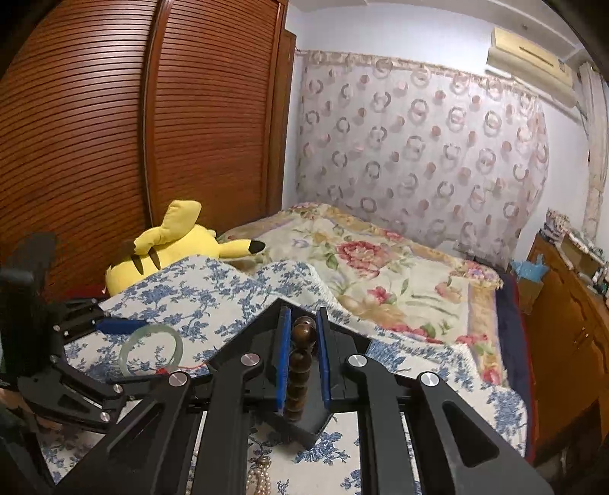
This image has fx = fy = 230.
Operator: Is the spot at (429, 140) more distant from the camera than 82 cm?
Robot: Yes.
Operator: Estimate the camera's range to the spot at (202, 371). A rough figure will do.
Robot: About 24 cm.
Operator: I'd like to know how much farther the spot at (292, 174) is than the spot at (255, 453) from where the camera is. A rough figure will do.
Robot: Something like 215 cm.
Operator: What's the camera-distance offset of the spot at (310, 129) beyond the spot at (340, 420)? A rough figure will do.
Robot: It's 181 cm deeper.
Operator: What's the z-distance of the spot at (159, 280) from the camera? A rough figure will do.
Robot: Its depth is about 38 cm.
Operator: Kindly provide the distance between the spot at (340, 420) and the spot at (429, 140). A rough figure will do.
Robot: Roughly 199 cm in a straight line.
